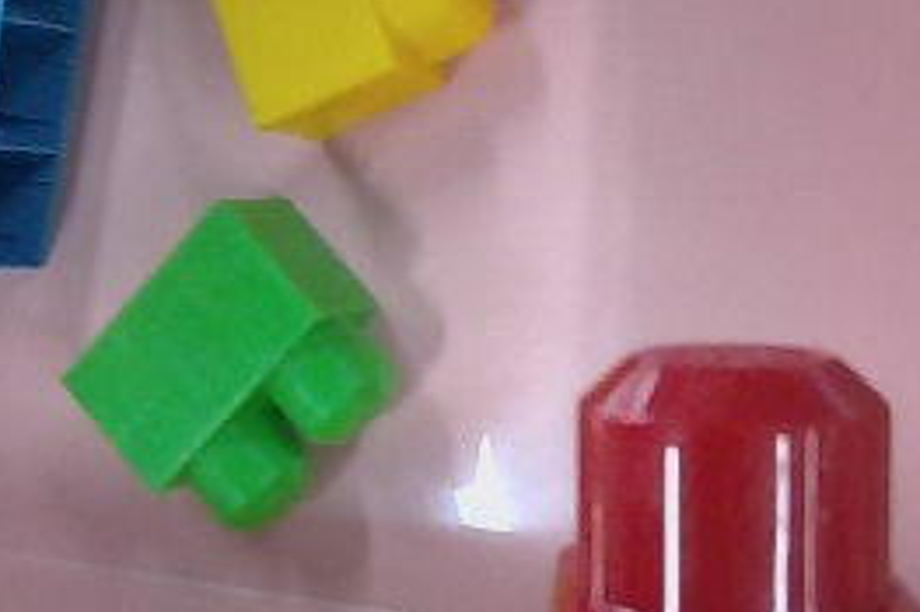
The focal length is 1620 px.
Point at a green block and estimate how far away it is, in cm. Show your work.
Location: (236, 361)
Opposite edges: (137, 474), (338, 264)
Apparent size = sqrt((338 - 137)^2 + (474 - 264)^2) = 291 px
Physical size ≈ 6.9 cm
Distance from the camera = focal length * physical size / apparent size = 1620 * 6.9 / 291 = 38.4 cm
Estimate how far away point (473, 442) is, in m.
0.397
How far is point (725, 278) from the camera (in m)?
0.376
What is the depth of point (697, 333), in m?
0.378
